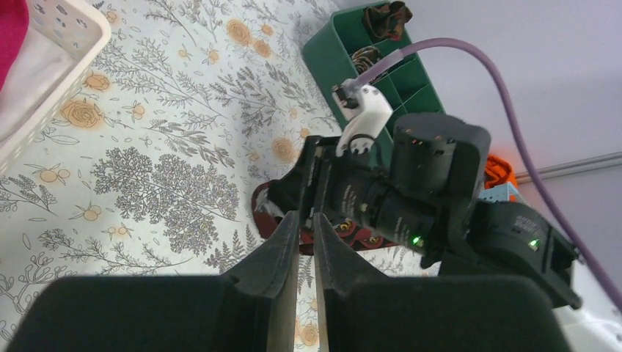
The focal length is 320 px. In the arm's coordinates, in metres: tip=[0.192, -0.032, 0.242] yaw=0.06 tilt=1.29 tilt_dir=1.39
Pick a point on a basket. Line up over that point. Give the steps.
Basket: at (65, 20)
Spot straight below the gripper: (164, 254)
Offset right in the image ≈ -0.122 m
Offset up in the image ≈ 0.173 m
Image right, in the arm's axes = (cos(yaw), sin(yaw)) = (cos(0.06), sin(0.06)) = (0.998, 0.060)
Image up, in the arm's axes = (-sin(yaw), cos(yaw)) = (-0.060, 0.998)
Move = offset right * image right + offset up * image up = -0.122 * (0.998, 0.060) + 0.173 * (-0.060, 0.998) = (-0.132, 0.165) m
Target = tip + move = (0.192, -0.032) + (-0.132, 0.165) = (0.060, 0.133) m
Distance to move = sqrt((-0.132)^2 + 0.165^2) = 0.211 m
Lined up before the move (within 0.02 m)? 0.211 >= 0.02, so no
